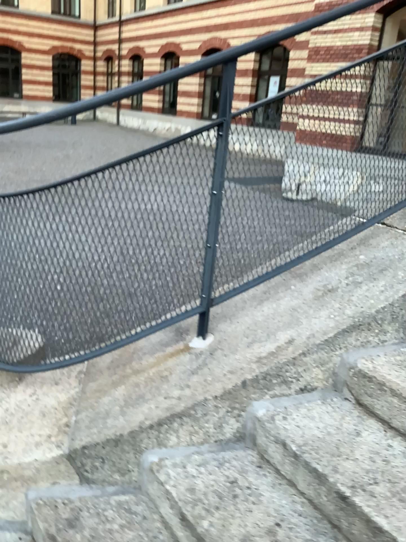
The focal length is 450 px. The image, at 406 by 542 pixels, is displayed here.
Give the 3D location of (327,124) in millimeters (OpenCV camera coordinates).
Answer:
(439, -490, 1587)

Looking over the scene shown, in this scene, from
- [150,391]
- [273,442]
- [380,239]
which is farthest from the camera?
[380,239]

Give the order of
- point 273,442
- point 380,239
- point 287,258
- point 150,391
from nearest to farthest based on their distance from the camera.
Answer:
point 273,442, point 150,391, point 287,258, point 380,239

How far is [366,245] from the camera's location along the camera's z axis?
1.88 meters

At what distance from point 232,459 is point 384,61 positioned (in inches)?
56.4

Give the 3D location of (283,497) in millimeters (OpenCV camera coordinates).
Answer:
(229, 656, 1282)

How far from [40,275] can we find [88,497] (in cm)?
74

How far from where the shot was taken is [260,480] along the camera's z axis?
1.34 meters

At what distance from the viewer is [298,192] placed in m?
1.63

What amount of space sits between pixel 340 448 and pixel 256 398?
0.30 metres

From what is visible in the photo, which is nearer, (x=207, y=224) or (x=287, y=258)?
(x=207, y=224)

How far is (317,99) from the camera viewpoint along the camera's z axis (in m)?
1.54

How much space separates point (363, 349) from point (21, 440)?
3.91 ft

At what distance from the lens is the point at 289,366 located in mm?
1503

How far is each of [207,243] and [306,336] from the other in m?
0.46

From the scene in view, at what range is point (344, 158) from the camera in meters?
1.66

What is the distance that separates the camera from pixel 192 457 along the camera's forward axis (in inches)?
56.3

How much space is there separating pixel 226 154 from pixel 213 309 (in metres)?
0.64

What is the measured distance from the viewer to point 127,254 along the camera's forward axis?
156cm

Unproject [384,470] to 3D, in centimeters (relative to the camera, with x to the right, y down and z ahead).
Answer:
(50, 56, 125)

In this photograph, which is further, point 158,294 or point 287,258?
point 287,258

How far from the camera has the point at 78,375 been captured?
5.72 ft

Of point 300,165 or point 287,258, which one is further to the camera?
point 287,258
